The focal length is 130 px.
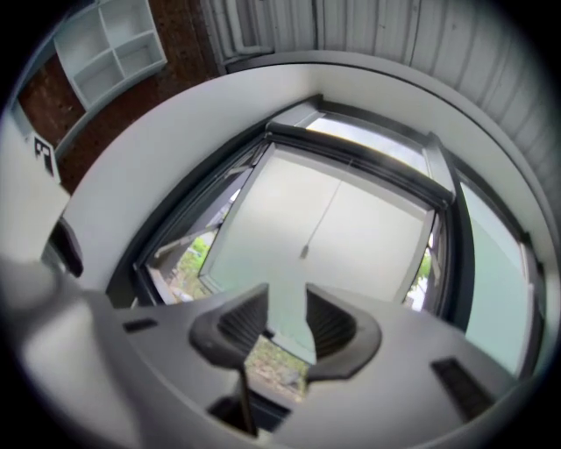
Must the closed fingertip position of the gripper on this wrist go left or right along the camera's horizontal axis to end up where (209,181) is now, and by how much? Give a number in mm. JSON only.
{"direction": "left", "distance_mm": 253}

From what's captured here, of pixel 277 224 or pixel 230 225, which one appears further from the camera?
pixel 230 225

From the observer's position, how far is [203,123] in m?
0.357

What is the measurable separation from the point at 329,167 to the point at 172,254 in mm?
779

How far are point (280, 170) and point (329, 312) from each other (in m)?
0.608

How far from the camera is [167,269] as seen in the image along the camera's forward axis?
489mm

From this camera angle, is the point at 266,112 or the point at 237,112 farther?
the point at 266,112

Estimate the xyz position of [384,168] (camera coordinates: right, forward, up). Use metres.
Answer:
(0.358, 0.381, 0.182)

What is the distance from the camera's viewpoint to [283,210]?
557mm

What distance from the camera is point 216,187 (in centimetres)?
48.2

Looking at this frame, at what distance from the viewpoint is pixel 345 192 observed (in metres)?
0.501

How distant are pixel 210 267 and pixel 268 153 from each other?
64.4 cm

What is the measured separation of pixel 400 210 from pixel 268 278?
23.71 inches

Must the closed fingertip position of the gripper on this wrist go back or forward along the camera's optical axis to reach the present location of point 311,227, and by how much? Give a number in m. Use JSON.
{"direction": "forward", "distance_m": 0.405}

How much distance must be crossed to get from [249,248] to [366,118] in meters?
1.186

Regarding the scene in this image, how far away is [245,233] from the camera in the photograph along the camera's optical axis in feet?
1.923

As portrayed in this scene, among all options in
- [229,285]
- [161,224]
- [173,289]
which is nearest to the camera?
[161,224]

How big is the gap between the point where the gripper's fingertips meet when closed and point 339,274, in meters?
0.432

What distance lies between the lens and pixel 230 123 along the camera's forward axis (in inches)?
17.62

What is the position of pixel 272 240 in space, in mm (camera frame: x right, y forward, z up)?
(-45, 545, -85)

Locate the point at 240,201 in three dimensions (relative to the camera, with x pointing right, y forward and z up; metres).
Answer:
(-0.200, 0.605, 0.091)

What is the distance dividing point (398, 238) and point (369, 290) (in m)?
0.229

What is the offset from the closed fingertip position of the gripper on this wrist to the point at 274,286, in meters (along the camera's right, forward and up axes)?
(-0.026, 0.395, -0.214)

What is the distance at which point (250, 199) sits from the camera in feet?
2.020

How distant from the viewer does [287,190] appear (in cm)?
57.2

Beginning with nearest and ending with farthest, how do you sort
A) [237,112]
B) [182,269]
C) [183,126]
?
1. [183,126]
2. [237,112]
3. [182,269]
